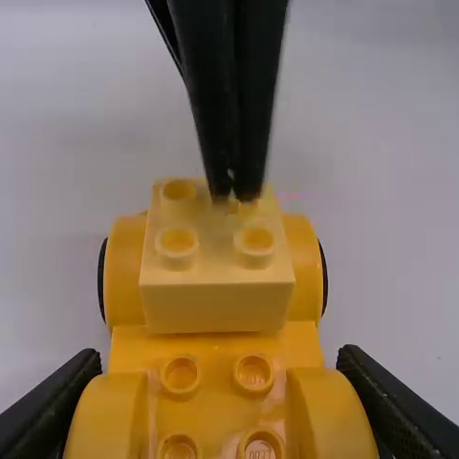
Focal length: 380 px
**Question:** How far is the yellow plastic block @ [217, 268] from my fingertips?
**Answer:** approximately 3.0 cm

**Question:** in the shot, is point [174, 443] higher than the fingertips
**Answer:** no

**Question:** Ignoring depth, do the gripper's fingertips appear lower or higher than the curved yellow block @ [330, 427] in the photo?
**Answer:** higher

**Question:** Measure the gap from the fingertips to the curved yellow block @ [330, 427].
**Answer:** approximately 3.2 cm

